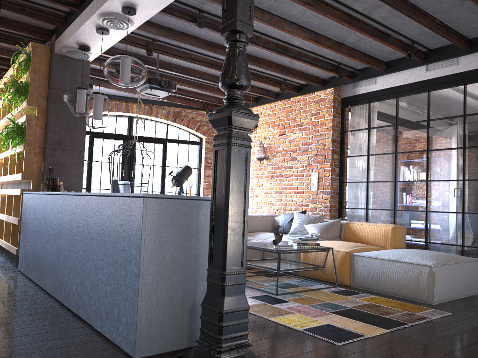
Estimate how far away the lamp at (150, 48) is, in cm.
492.4
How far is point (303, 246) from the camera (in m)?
4.123
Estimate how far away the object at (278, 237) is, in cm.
382.2
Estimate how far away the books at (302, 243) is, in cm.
413.7
